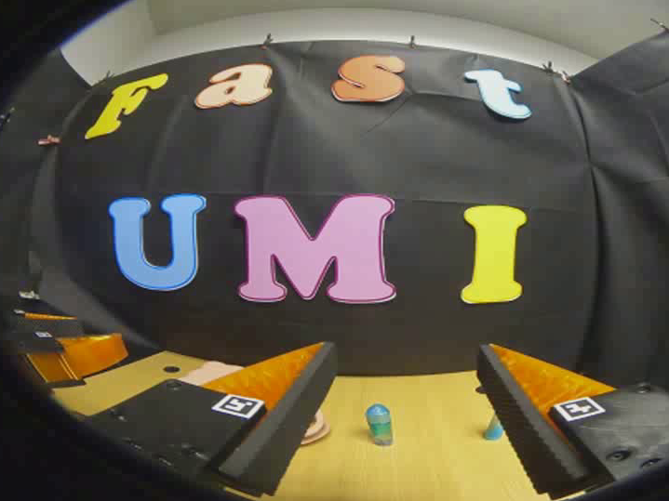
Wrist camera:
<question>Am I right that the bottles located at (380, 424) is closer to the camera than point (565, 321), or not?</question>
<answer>yes</answer>
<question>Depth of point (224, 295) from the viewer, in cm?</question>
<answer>Roughly 66 centimetres.</answer>
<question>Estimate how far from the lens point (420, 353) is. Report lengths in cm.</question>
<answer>Roughly 63 centimetres.</answer>
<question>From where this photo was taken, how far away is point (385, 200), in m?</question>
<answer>Roughly 0.59 metres.</answer>
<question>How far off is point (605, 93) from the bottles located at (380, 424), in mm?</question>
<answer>They're about 1187 millimetres apart.</answer>
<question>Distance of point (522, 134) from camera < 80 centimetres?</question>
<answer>yes</answer>
